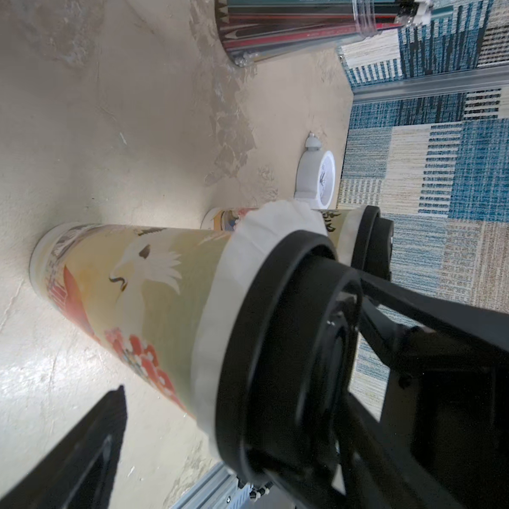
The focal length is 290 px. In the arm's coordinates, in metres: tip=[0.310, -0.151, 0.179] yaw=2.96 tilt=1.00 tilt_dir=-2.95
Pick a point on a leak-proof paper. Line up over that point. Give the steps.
Leak-proof paper: pixel (216, 346)
Where the gripper would land: (143, 362)
Error right in the picture ≈ -0.006 m, after correcting for the viewing angle (in raw pixels, the point is right of the landing spot)
Error up in the picture ≈ 0.021 m
Picture right, in the arm's axes = (cos(yaw), sin(yaw)) = (cos(2.96), sin(2.96)) = (-0.984, 0.181)
Picture up, in the arm's axes = (-sin(yaw), cos(yaw)) = (-0.181, -0.984)
Move = error right · picture right + error up · picture up = -0.006 · (-0.984, 0.181) + 0.021 · (-0.181, -0.984) = (0.002, -0.022) m
Goal = tip + move = (0.310, -0.151) + (0.002, -0.022) = (0.312, -0.173) m
Length of the move = √(0.002² + (-0.022)²) = 0.022 m
Lined up before moving (within 0.02 m)? 0.022 ≥ 0.02, so no
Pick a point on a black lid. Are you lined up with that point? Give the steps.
Black lid: pixel (261, 327)
Where the gripper would land: (143, 362)
Error right in the picture ≈ 0.000 m
Error up in the picture ≈ 0.028 m
Picture right, in the arm's axes = (cos(yaw), sin(yaw)) = (cos(2.96), sin(2.96)) = (-0.984, 0.181)
Picture up, in the arm's axes = (-sin(yaw), cos(yaw)) = (-0.181, -0.984)
Move = error right · picture right + error up · picture up = 0.000 · (-0.984, 0.181) + 0.028 · (-0.181, -0.984) = (-0.005, -0.028) m
Goal = tip + move = (0.310, -0.151) + (-0.005, -0.028) = (0.305, -0.179) m
Length of the move = √((-0.005)² + (-0.028)²) = 0.028 m
Lined up (within 0.02 m)? 0.028 ≥ 0.02, so no
